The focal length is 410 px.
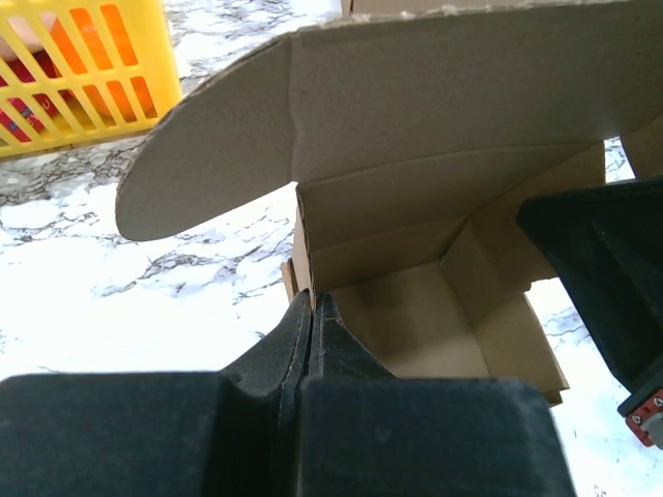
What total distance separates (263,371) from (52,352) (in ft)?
0.746

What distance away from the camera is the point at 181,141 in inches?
3.18

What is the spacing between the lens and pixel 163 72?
0.259 meters

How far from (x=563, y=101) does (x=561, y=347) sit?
207 mm

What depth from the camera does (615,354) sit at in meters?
0.124

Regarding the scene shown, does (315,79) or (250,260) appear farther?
(250,260)

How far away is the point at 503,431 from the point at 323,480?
14 millimetres

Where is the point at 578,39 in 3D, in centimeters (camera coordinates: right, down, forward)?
(4.8, -4.2, 7.9)

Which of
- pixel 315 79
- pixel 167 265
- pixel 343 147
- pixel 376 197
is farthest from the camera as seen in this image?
pixel 167 265

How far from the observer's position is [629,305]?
12.7 cm

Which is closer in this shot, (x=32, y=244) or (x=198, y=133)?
(x=198, y=133)

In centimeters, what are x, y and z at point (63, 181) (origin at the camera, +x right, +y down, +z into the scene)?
(-19.6, -5.2, 29.1)

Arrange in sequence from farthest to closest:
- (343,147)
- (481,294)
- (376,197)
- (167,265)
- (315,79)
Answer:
(167,265)
(481,294)
(376,197)
(343,147)
(315,79)

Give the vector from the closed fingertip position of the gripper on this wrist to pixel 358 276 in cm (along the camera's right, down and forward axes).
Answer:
(2.2, -0.4, 10.6)

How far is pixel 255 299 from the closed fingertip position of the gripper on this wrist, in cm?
12.2

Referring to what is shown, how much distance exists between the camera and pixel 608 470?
230 mm

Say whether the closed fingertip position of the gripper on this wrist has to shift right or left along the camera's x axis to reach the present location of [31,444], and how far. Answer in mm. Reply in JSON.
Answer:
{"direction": "left", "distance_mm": 17}

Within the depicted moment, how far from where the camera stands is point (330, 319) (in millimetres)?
116

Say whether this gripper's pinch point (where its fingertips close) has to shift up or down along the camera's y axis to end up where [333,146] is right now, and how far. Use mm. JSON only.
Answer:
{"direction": "up", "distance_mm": 45}

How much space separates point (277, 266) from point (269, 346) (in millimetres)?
178

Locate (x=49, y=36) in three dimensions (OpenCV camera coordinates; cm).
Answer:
(-15.2, -11.6, 21.4)

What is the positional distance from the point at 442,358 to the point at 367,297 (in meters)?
0.060

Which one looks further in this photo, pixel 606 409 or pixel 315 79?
pixel 606 409

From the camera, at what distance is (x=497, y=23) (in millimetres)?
70

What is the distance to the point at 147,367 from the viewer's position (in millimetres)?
242

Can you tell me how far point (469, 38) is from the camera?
73 mm
